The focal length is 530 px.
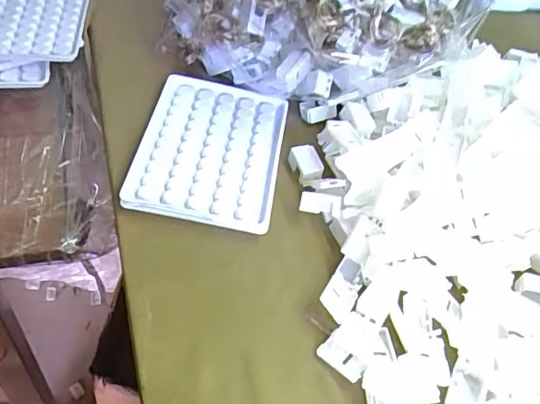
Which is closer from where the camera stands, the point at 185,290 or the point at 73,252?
the point at 185,290

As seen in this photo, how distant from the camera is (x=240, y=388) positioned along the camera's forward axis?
28.1cm

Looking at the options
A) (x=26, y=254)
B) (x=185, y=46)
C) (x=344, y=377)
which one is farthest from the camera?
(x=185, y=46)

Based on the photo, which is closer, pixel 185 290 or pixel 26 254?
pixel 185 290

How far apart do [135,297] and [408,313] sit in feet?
0.519

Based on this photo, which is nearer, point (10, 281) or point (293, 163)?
point (293, 163)

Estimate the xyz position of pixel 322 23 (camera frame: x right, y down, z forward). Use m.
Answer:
(0.033, -0.112, 0.332)

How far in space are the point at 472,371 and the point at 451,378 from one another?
14 mm

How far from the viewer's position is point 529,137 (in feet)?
1.199

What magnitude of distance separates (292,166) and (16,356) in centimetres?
41.7

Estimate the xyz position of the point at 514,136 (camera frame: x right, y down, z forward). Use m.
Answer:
(0.167, -0.045, 0.361)

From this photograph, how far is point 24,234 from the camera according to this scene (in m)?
0.363

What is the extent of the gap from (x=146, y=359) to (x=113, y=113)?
19.6cm

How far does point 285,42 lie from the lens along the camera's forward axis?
0.399 metres

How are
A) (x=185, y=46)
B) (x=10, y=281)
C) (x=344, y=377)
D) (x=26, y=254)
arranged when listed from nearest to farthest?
(x=344, y=377) < (x=26, y=254) < (x=185, y=46) < (x=10, y=281)

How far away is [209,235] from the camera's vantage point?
334 millimetres

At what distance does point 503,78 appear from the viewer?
0.412 m

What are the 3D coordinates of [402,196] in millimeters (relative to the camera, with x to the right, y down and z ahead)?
(83, -4, 332)

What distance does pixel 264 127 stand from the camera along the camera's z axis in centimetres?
39.1

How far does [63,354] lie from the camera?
1040mm

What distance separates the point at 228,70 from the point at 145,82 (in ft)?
0.212

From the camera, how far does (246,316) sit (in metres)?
0.303

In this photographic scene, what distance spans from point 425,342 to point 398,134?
0.138m
